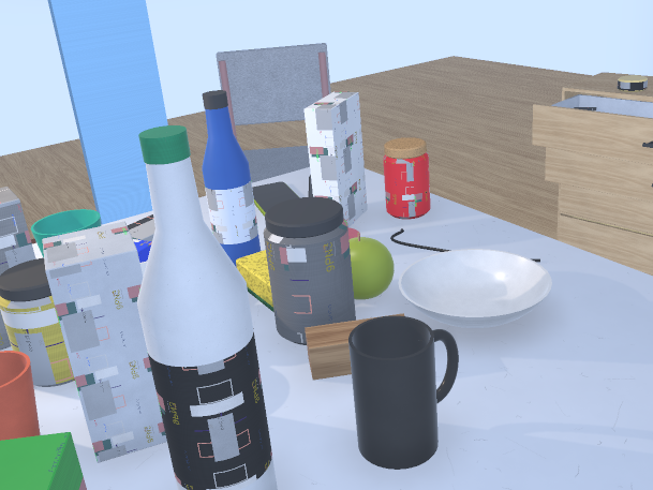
Operator: How far is it from the spot at 461,473 over to the box at 105,336? Roughly is fine.
Robot: 31cm.
Operator: How far is it from the jar at 309,265 over to the spot at 428,368? Roughly is fine.
Robot: 21cm.
Operator: How far is it from the spot at 487,286 over to the spot at 429,247? Roughly is fine.
Robot: 14cm.
Operator: How far is it from the spot at 337,373 over to the spot at 213,193? Roughly is fine.
Robot: 32cm.
